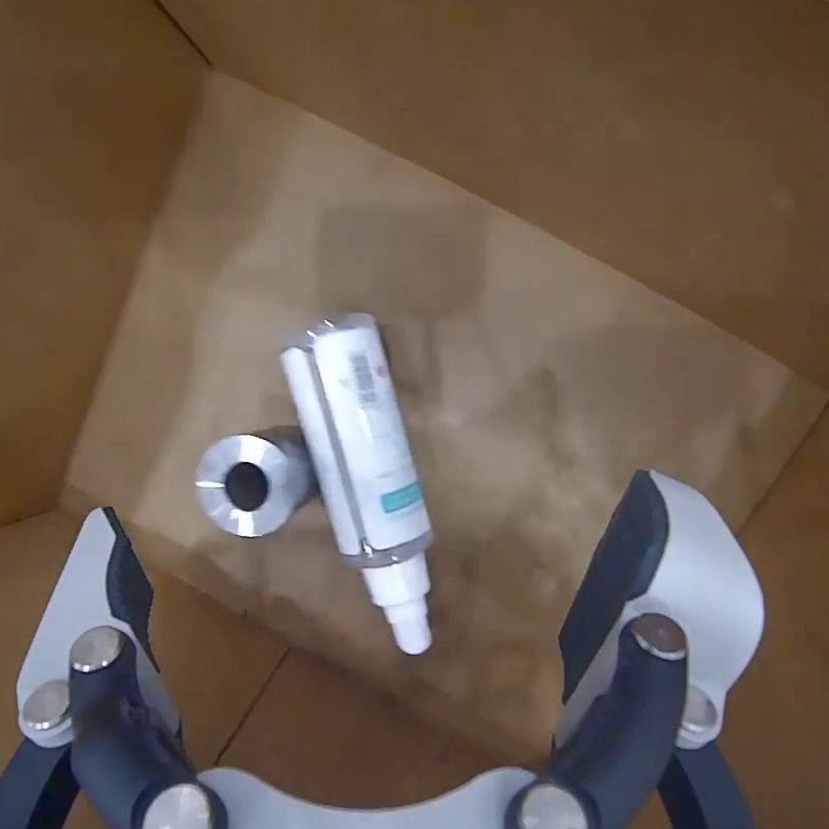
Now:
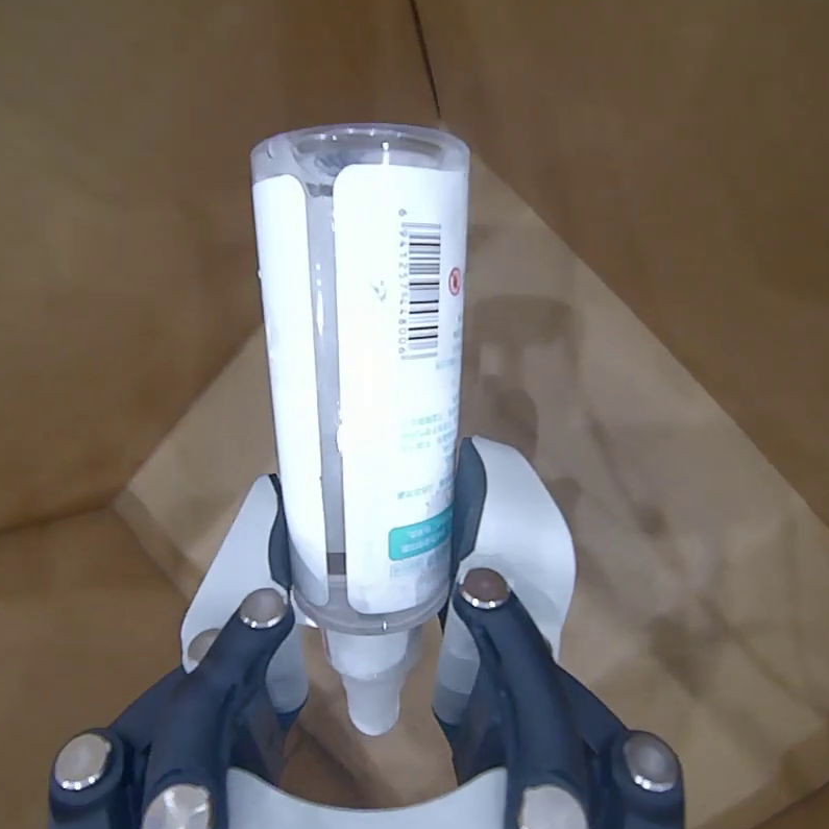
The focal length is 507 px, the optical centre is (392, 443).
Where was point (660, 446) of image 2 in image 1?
[493, 274]
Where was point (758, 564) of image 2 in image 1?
[608, 343]
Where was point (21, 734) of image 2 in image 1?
[11, 679]
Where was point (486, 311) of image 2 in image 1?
[312, 213]
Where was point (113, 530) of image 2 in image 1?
[66, 523]
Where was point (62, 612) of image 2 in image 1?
[30, 589]
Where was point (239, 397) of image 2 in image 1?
[136, 366]
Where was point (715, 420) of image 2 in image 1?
[528, 234]
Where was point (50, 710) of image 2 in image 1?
hidden
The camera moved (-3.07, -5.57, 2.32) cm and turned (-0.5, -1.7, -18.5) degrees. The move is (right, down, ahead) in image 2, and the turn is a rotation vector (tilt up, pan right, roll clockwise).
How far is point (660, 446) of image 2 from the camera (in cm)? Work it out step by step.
Match in image 1: (493, 274)
Lens distortion: small
Without the rotation = (493, 274) rotated by (0.5, 1.7, 18.5) degrees = (559, 311)
Shift in y = 311 - 446 = -135 px
Pixels from centre = 311 - 443 = -132 px
Depth = (focal length · move down - pixels from centre · move ahead) / shift = (507 · (-5.57) - (-132) · 2.32) / (-135) = (-2823.99 - (-306.24)) / (-135) = -2517.75 / (-135) = 18.6 cm
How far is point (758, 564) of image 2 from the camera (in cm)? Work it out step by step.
Match in image 1: (608, 343)
Lens distortion: too large to triangulate
Estimated depth ≈ 18.0 cm
